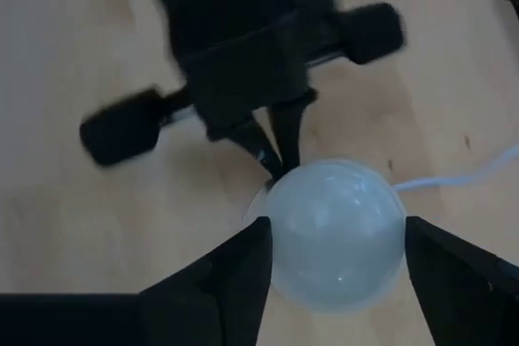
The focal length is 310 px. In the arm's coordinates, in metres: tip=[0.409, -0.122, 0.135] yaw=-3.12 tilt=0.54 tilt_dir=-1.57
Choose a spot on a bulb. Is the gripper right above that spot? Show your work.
Bulb: pixel (333, 241)
Spot straight below the gripper: (337, 227)
Gap right in the image ≈ -0.001 m
Gap up in the image ≈ -0.005 m
Image right, in the arm's axes = (cos(yaw), sin(yaw)) = (cos(-3.12), sin(-3.12)) = (-1.000, -0.022)
Image up, in the arm's axes = (-sin(yaw), cos(yaw)) = (0.022, -1.000)
Move = gap right × image right + gap up × image up = -0.001 × (-1.000, -0.022) + (-0.005) × (0.022, -1.000) = (0.001, 0.005) m
Goal = tip + move = (0.409, -0.122) + (0.001, 0.005) = (0.410, -0.117) m
Distance to move = √(0.001² + 0.005²) = 0.005 m
Lined up (within 0.02 m)? 0.005 < 0.02, so yes
